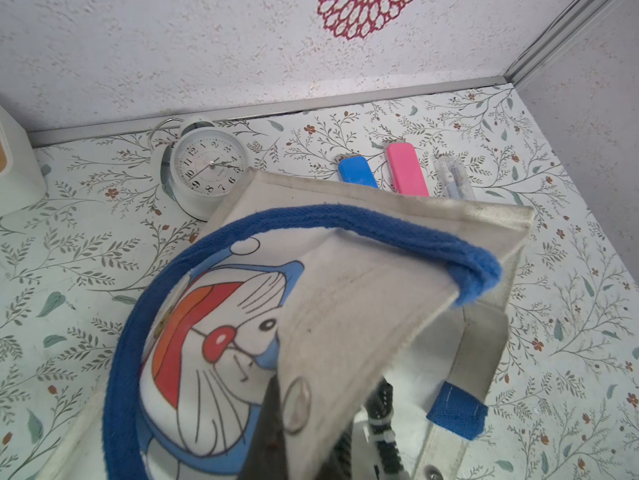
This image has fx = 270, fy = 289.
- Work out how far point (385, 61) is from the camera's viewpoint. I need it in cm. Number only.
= 49.6
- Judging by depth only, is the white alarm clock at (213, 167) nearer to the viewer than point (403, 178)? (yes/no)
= Yes
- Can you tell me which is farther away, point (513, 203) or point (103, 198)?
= point (513, 203)
